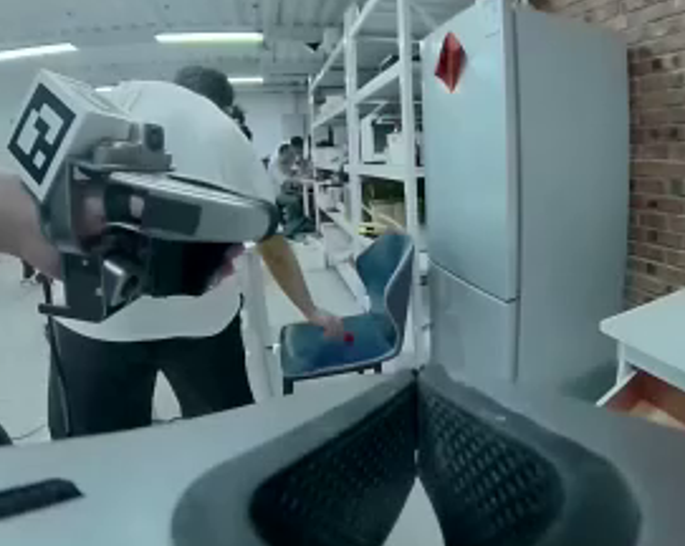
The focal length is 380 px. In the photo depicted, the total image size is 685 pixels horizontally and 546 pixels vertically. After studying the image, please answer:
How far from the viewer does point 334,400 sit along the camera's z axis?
0.103 metres

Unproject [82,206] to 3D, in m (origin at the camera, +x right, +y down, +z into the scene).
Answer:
(-0.165, -0.034, 0.226)

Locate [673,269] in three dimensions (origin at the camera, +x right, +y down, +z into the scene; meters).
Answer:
(1.028, 0.043, 0.945)

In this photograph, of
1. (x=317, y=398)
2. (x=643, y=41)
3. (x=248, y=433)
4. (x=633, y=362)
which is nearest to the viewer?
(x=248, y=433)

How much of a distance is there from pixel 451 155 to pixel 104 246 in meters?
1.043

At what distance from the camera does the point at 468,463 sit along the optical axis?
0.093m

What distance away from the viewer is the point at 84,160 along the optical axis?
0.221 metres

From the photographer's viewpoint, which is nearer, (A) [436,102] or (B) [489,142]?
(B) [489,142]

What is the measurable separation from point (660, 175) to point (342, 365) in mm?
1192

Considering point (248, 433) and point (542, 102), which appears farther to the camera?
point (542, 102)

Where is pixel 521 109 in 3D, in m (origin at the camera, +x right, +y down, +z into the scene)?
(0.446, -0.400, 0.824)

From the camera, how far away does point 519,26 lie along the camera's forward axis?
0.754m

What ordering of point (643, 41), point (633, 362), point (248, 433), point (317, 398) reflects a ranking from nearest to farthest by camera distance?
point (248, 433) < point (317, 398) < point (633, 362) < point (643, 41)

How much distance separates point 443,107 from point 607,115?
1.708ft

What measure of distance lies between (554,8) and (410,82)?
0.723 m

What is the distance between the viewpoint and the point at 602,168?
0.942 metres

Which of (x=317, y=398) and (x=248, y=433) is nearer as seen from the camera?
(x=248, y=433)

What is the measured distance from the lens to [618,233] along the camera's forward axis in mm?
1028

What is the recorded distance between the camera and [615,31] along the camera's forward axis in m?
0.822

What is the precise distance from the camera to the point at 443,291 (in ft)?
4.328

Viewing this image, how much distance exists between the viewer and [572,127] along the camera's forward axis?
0.876 metres

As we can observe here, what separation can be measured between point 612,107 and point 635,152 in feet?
0.696

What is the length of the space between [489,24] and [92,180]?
0.960 m
